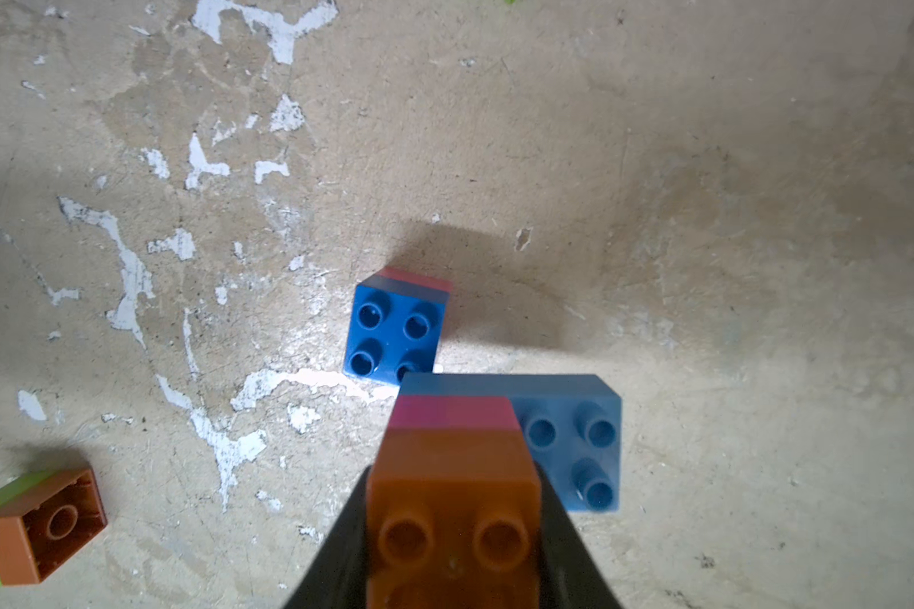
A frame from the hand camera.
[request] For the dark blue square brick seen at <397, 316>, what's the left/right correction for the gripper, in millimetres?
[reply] left: 18mm
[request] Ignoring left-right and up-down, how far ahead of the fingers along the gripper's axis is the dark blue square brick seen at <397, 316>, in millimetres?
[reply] about 48mm
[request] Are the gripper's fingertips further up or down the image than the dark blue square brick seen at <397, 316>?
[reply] down
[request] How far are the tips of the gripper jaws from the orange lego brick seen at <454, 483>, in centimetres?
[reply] about 3.0cm
